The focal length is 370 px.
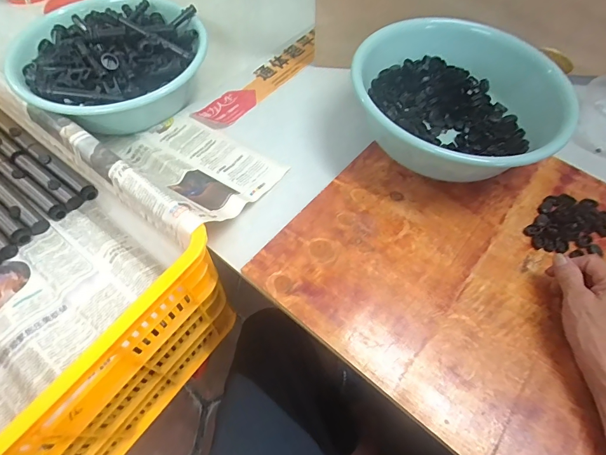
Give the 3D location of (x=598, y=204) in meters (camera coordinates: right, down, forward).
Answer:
(0.422, -0.032, 0.526)

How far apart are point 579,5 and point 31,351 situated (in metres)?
0.948

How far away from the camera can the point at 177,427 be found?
93.4cm

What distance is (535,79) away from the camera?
0.526 m

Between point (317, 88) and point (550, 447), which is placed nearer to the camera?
point (550, 447)

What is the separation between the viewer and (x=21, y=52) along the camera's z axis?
59.5 centimetres

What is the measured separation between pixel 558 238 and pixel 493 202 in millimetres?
91

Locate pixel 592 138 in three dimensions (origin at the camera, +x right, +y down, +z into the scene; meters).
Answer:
(0.472, -0.145, 0.602)

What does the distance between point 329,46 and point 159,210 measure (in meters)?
0.431

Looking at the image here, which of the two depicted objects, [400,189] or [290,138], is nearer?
[400,189]

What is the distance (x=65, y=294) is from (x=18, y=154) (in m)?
0.282

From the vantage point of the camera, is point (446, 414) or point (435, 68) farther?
point (435, 68)

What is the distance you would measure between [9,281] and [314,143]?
0.491 meters

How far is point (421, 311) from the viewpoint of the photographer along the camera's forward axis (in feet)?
1.434

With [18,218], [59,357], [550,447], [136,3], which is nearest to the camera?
[550,447]

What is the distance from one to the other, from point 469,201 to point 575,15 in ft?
1.221

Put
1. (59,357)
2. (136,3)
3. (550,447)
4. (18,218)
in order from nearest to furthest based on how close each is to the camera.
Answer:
(550,447) < (59,357) < (18,218) < (136,3)

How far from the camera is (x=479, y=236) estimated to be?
487 millimetres

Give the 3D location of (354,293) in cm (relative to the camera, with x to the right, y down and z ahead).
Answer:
(6.2, 8.0, 44.6)

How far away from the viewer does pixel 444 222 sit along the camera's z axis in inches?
19.65

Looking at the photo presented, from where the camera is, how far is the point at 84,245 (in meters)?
0.559

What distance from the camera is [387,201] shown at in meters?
0.512

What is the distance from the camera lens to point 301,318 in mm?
426
